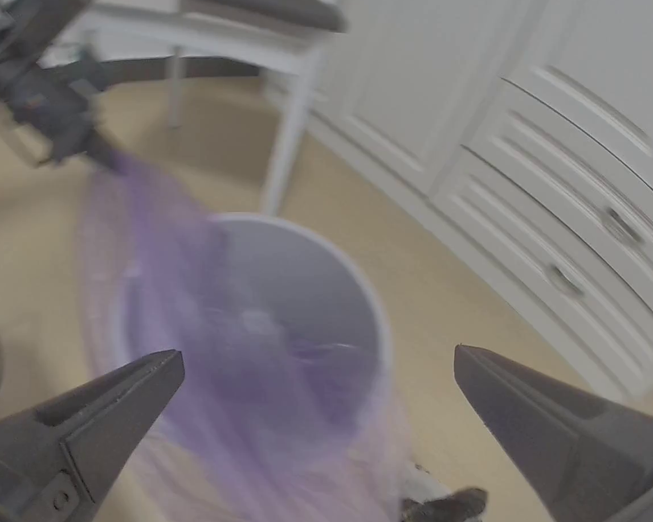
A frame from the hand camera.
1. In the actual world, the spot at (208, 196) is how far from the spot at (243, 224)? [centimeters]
38.9 centimeters
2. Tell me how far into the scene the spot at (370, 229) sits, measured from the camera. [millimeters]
743 millimeters
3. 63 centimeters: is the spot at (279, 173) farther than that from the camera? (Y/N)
N
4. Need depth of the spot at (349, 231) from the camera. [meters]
0.709 meters
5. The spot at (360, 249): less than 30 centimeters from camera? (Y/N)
N
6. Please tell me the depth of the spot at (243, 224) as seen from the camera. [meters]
0.291 meters
